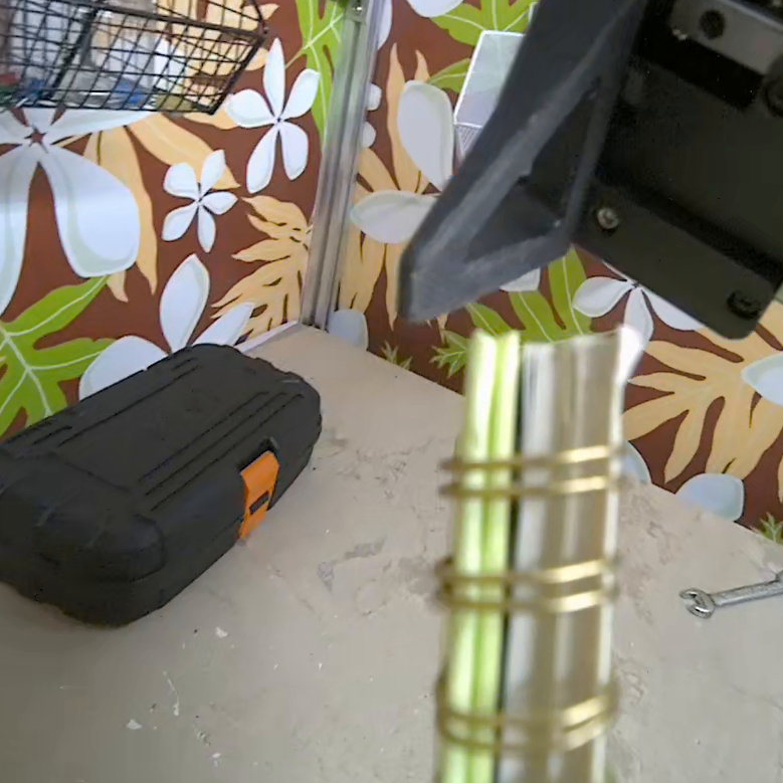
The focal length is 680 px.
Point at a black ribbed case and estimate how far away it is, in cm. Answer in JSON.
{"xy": [133, 485], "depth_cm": 40.4}
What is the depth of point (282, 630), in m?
0.424
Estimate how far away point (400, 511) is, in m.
0.547
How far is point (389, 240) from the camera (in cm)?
80.3
